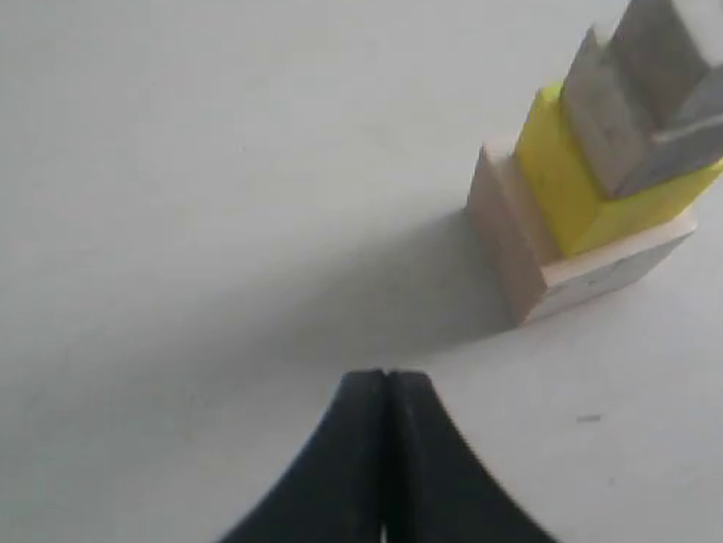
distance between point (99, 46) and point (481, 403) (cm): 33.7
depth at point (615, 453) (cm): 39.8
point (388, 385) camera depth (cm): 11.1
point (626, 373)/point (99, 46) farther from lens: point (99, 46)
point (481, 403) depth value (cm): 40.9
point (388, 385) to point (626, 373) dist (cm): 33.5
point (184, 423) distance from lens (cm): 41.2
